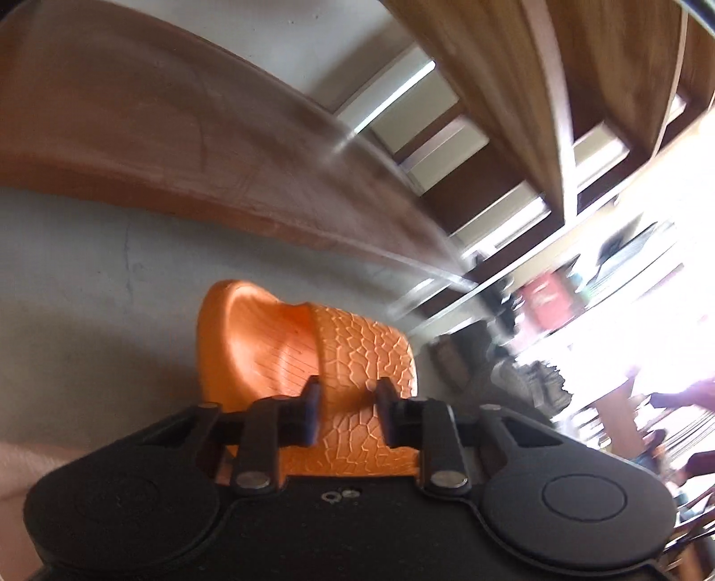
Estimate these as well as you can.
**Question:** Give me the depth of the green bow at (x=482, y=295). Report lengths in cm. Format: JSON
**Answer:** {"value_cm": null}

**Question:** How far from the camera would you say pixel (x=567, y=249) is in cm? Format: JSON
**Answer:** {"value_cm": 146.3}

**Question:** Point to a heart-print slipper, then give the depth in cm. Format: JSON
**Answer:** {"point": null, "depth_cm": null}

**Question:** How far is pixel (x=640, y=302) from the floor at (x=90, y=313) in cm? Format: JSON
**Answer:** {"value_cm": 256.7}

**Question:** Work out how far pixel (x=149, y=115) is from pixel (x=310, y=199). Report lengths in cm. Format: JSON
**Answer:** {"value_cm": 11.7}

